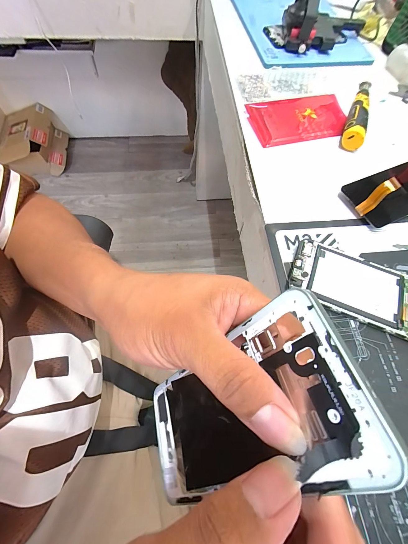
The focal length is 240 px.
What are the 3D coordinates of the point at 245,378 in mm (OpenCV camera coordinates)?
(18, 45, 102)

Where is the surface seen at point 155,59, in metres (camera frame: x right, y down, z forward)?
(-0.193, -0.848, 0.958)

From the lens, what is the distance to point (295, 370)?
10.9 centimetres

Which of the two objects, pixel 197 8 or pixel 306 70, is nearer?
pixel 306 70

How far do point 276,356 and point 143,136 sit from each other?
5.240ft

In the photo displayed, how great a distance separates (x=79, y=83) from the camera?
1039 mm

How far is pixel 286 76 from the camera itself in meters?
0.409

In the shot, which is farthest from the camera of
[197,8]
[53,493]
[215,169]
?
[215,169]

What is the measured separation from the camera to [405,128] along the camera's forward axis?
38.2 cm

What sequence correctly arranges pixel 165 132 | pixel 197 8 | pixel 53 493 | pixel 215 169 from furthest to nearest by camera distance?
pixel 165 132 > pixel 215 169 > pixel 197 8 > pixel 53 493

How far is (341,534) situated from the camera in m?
0.086

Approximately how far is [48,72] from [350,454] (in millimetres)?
1430

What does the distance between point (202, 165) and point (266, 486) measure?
3.997 feet

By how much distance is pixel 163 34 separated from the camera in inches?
25.73

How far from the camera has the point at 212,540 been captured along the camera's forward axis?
0.077 metres

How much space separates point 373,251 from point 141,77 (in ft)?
3.968

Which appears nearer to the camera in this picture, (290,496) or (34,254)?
(290,496)

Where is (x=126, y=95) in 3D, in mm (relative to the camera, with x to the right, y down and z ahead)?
(-366, -832, 1132)

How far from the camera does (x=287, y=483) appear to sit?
89mm

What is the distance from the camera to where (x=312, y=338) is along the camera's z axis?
0.104m

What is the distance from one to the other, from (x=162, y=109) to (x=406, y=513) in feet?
4.822

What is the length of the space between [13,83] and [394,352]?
1.597 meters

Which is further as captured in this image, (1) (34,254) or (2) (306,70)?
(2) (306,70)
